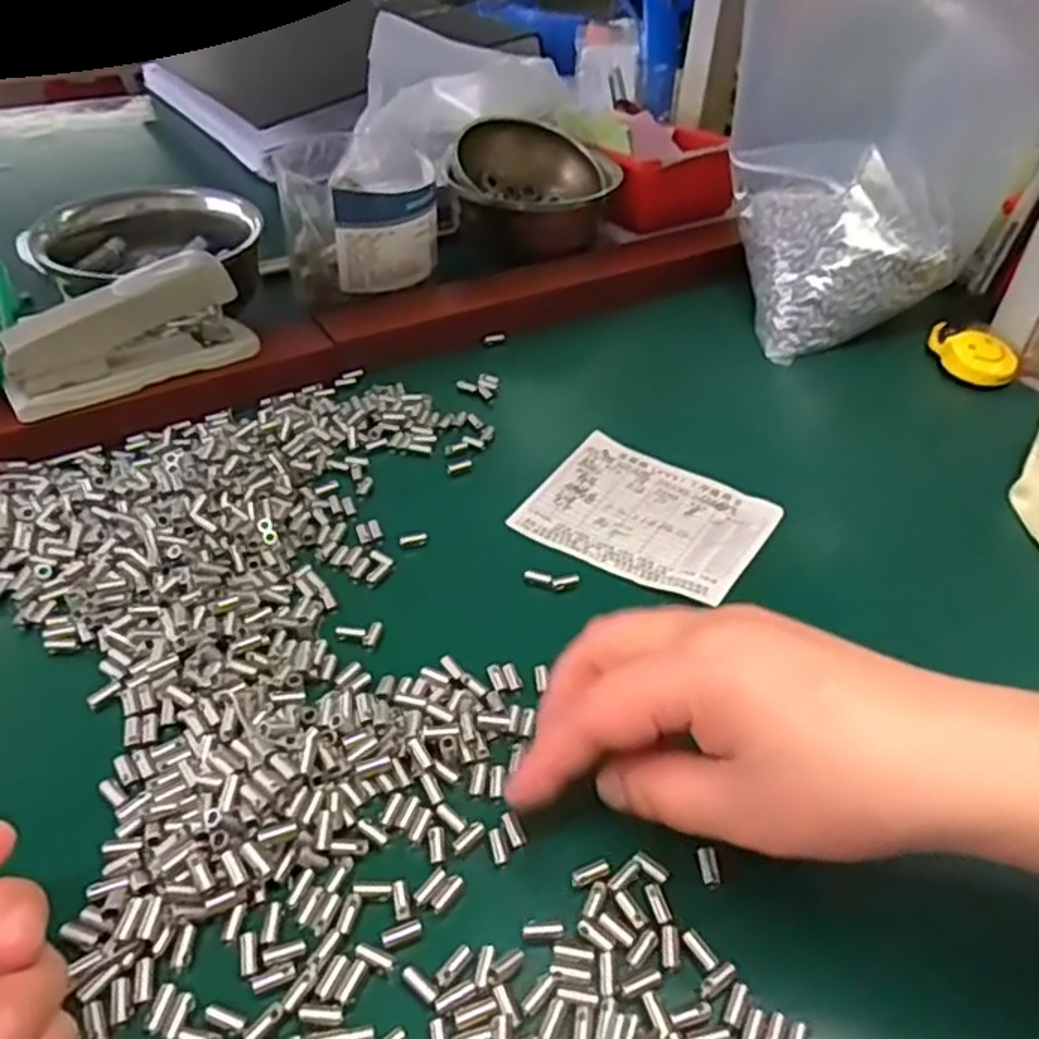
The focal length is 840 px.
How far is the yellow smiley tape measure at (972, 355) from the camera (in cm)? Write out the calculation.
Opposite edges: (926, 348), (1019, 366)
Real size ≈ 6.0 cm
Size in the image = sqrt((1019 - 926)^2 + (366 - 348)^2) = 95 px
Distance = focal length * real size / size in the image = 840 * 6.0 / 95 = 53.1 cm
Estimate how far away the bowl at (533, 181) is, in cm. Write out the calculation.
Opposite edges: (447, 174), (621, 174)
Real size ≈ 12.8 cm
Size in the image = 621 - 447 = 174 px
Distance = focal length * real size / size in the image = 840 * 12.8 / 174 = 61.8 cm
